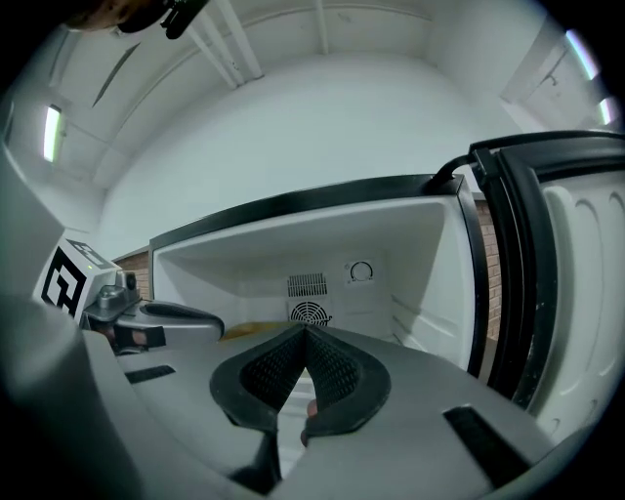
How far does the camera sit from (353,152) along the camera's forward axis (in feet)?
1.536

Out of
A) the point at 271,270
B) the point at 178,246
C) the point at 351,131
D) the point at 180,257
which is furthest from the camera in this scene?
the point at 351,131

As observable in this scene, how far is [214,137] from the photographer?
2.177ft

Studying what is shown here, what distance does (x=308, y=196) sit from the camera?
4.60 inches

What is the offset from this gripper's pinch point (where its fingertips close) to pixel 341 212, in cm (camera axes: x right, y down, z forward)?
(3.0, -8.3, 0.5)

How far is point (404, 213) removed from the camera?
111 millimetres

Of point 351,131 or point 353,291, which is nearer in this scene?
point 353,291

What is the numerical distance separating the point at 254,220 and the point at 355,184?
9.2cm

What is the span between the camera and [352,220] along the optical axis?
0.119m

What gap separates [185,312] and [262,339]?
0.134 metres

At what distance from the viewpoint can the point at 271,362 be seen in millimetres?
65

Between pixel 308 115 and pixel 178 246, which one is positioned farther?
pixel 308 115

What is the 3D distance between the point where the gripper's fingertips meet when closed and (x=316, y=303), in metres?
0.209

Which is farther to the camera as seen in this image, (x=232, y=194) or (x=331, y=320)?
(x=232, y=194)

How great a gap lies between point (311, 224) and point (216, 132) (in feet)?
3.528

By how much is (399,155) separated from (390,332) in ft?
1.918

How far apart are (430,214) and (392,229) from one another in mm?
43

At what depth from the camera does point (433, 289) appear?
0.127 m

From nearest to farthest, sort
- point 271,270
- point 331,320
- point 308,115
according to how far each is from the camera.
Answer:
1. point 331,320
2. point 271,270
3. point 308,115

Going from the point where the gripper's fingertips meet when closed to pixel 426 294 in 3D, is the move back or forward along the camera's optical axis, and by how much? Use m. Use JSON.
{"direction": "forward", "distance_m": 0.034}

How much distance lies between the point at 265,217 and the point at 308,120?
2.268 ft

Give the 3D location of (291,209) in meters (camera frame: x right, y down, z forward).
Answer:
(-0.017, -0.034, 0.119)

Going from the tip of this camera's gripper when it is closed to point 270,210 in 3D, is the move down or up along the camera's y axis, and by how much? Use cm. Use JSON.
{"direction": "up", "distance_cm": 8.8}

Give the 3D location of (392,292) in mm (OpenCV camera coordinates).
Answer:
(154, 80, 258)

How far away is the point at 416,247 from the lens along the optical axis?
15.5 centimetres

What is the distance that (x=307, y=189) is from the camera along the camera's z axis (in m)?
0.118

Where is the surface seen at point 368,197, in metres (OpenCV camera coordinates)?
(0.044, -0.041, 0.108)
